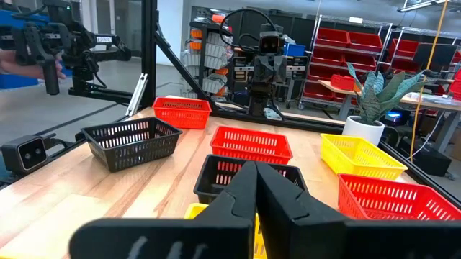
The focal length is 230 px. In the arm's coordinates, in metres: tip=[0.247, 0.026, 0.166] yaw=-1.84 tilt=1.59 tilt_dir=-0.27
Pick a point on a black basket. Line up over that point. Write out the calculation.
Black basket: at (122, 151)
Going straight down, the gripper lands: below the image
Error right in the image ≈ -0.178 m
Error up in the image ≈ 0.258 m
Image right, in the arm's axes = (cos(yaw), sin(yaw)) = (cos(-1.84), sin(-1.84)) = (-0.266, -0.964)
Image up, in the arm's axes = (-sin(yaw), cos(yaw)) = (0.964, -0.266)
Move = error right × image right + error up × image up = -0.178 × (-0.266, -0.964) + 0.258 × (0.964, -0.266) = (0.296, 0.103) m
New position = tip + move = (0.247, 0.026) + (0.296, 0.103) = (0.543, 0.129) m
Distance to move = √(0.296² + 0.103²) = 0.313 m
Already lined up (within 0.02 m)? 0.313 ≥ 0.02, so no
